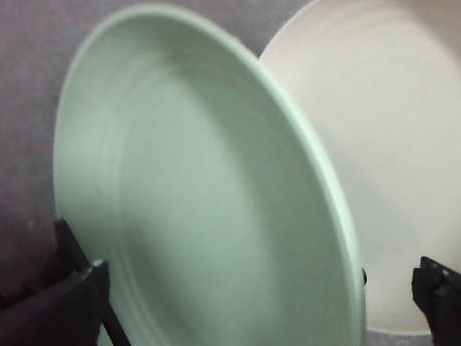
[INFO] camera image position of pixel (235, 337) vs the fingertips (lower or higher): lower
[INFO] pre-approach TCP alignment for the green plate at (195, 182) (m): left by 0.031; up by 0.000
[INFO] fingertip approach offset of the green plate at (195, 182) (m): 0.077
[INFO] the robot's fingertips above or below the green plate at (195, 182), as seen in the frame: below
